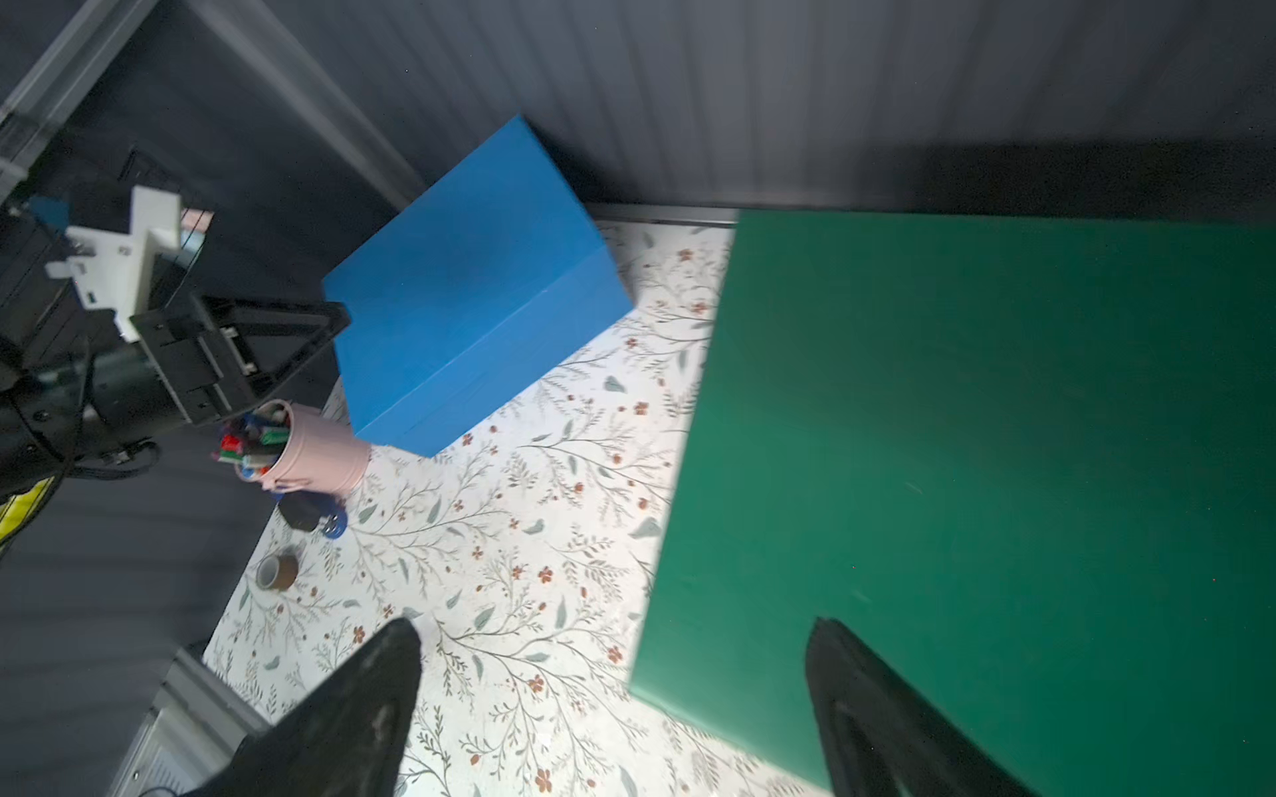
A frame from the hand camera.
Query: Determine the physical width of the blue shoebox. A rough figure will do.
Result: The blue shoebox: about 332 millimeters.
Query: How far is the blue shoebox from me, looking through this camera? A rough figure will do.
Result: Estimated at 498 millimeters.
